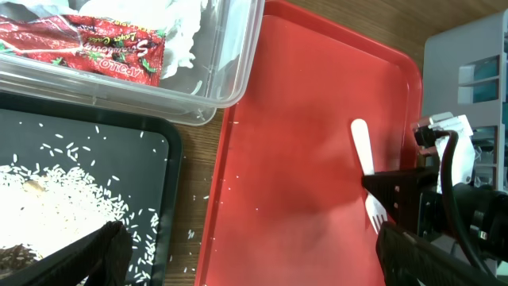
<question>How far ahead of the fingertips, along the approach axis, is the red wrapper? Tell me briefly.</question>
<answer>Roughly 162 mm ahead of the tips.</answer>
<question>How far ahead of the fingertips, along the approach axis, is the red tray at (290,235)? Tell me briefly.</question>
<answer>Roughly 162 mm ahead of the tips.</answer>
<question>What's the end-effector-frame vertical offset between the gripper's line and the red wrapper? Tell me briefly.</question>
<answer>I'd say 50 mm up.</answer>
<question>how to center the jaws on the red tray? left or right, up or down, how much
Tell me briefly.</question>
<answer>That's 44 mm right and 166 mm down.</answer>
